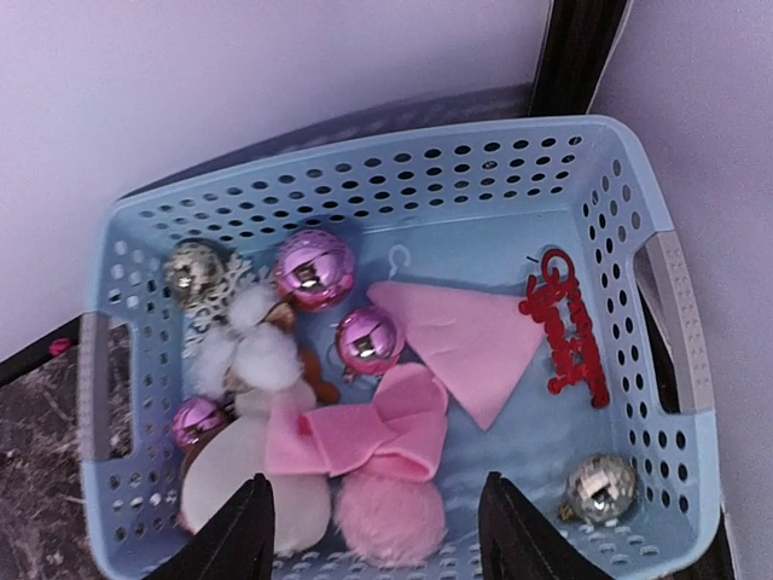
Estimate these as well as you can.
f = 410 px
[request] Scanning this photo from top to bottom, which of the pink pompom at <390, 520> or the red glitter word at <575, 355> do you reach last?
[reply] The pink pompom.
[request] If the image were spun a whole turn in its own plane, would the red glitter word at <575, 355> lie to the right or left of the pink pompom at <390, 520>?
[reply] Right.
[request] If the photo were rotated 180 degrees, would the pink pompom at <390, 520> be to the left or right of the red glitter word at <575, 355>?
[reply] Right.
